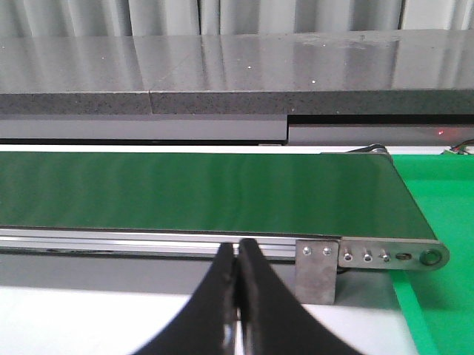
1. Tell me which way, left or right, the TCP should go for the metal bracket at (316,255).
Right
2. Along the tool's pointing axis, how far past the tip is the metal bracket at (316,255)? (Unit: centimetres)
Roughly 15.6 centimetres
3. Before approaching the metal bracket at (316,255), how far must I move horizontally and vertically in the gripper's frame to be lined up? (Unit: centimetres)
Right 6.2 centimetres, then down 9.9 centimetres
